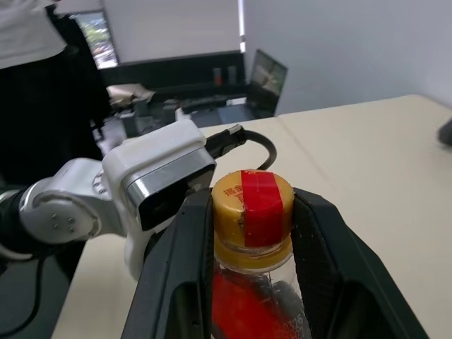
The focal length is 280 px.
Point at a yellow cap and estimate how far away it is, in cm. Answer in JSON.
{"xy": [252, 210], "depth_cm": 8.3}
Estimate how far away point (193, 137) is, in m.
0.131
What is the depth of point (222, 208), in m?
0.086
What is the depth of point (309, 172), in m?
0.481
